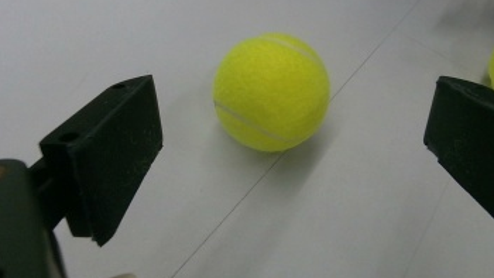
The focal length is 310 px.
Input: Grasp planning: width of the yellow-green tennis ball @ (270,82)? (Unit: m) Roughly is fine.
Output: I'd say 0.06 meters.
